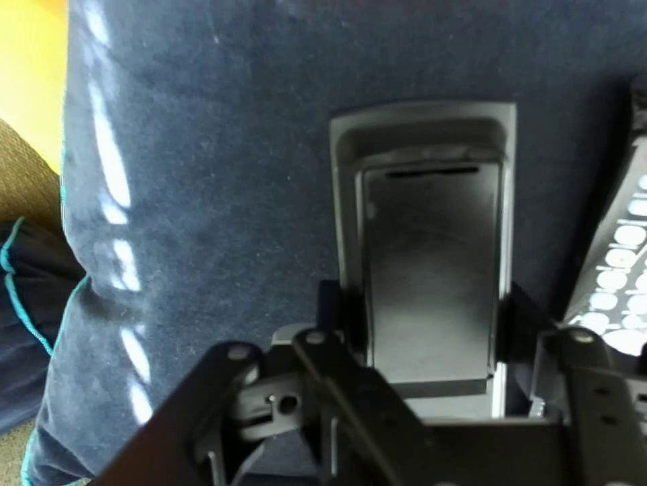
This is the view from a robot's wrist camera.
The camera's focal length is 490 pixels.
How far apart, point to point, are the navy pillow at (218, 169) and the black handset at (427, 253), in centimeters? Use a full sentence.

The estimated distance from the black handset at (427, 253) to the navy pillow at (218, 169) is 8 centimeters.

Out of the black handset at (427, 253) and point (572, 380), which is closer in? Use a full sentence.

Of point (572, 380) and the black handset at (427, 253), the one nearer the lens is point (572, 380).

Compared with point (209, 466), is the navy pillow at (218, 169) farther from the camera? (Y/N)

Y

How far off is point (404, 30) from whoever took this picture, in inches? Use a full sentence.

Seen from the camera, point (404, 30) lies at a depth of 6 inches.

